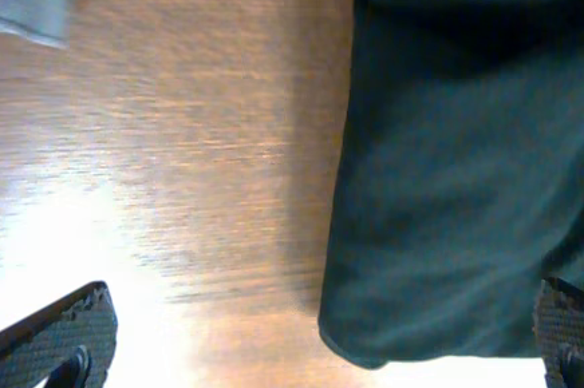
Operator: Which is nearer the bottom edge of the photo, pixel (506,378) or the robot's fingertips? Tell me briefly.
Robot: Pixel (506,378) is nearer the bottom of the photo than the robot's fingertips.
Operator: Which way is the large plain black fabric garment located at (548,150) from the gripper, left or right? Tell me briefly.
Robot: Right!
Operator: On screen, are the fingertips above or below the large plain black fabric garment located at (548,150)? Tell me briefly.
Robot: The fingertips appear below the large plain black fabric garment located at (548,150) in the photo.
